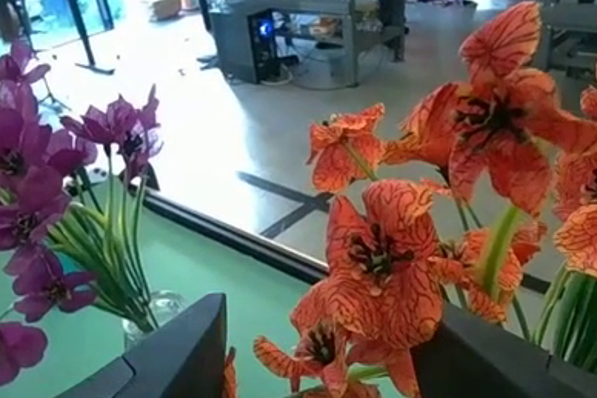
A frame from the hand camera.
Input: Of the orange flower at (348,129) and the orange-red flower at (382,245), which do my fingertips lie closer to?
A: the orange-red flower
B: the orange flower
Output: A
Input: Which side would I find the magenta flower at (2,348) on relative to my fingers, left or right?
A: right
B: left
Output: B
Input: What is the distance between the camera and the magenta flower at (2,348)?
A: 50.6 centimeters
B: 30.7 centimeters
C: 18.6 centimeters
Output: C
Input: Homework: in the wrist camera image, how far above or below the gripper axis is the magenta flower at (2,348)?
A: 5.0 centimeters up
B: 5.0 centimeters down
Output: B
